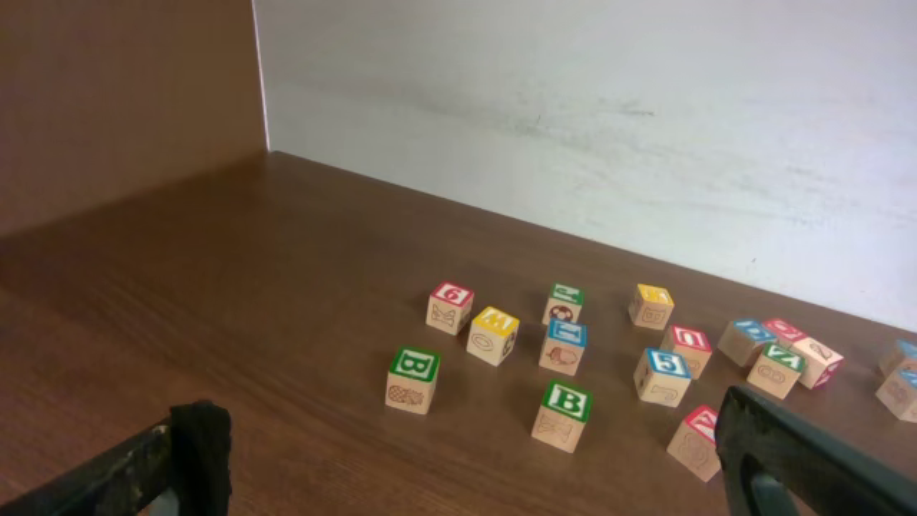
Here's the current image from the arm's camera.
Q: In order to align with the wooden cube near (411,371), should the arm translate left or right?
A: Left.
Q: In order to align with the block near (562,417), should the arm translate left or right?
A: Right.
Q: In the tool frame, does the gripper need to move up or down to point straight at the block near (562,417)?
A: Down.
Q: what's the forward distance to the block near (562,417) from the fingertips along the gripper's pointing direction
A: 15.3 centimetres.
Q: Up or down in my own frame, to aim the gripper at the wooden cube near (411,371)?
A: Down.
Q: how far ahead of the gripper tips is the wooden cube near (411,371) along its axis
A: 17.4 centimetres.
